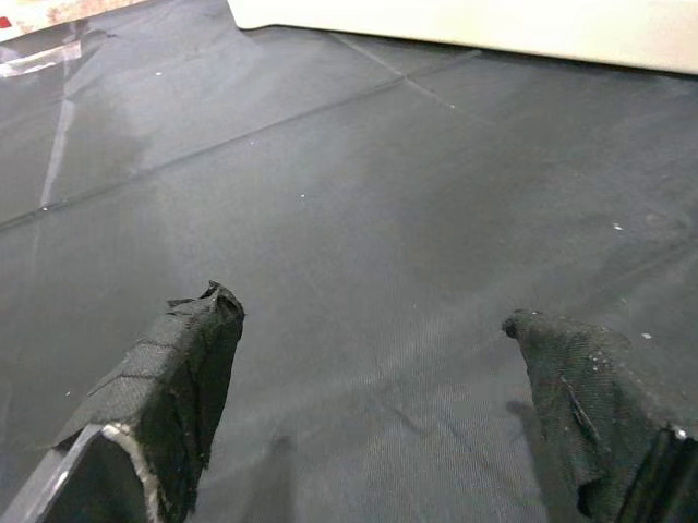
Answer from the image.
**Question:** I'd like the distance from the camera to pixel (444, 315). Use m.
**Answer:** 0.165

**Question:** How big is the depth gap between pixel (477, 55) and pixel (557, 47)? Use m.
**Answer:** 0.043

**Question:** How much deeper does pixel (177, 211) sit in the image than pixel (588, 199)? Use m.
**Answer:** 0.057

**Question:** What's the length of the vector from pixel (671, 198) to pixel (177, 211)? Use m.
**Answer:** 0.244

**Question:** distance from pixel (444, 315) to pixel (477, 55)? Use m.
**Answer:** 0.234

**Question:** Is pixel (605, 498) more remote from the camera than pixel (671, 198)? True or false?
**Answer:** false

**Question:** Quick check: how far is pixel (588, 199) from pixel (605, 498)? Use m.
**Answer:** 0.154

